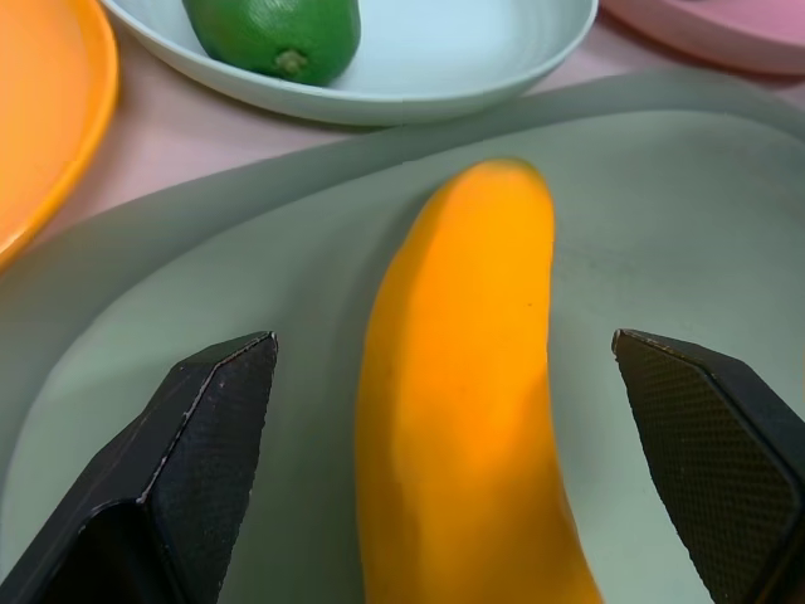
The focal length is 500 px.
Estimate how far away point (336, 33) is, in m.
0.151
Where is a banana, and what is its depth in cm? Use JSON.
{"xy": [467, 402], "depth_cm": 9.0}
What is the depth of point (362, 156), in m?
0.159
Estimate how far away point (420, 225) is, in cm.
11.9
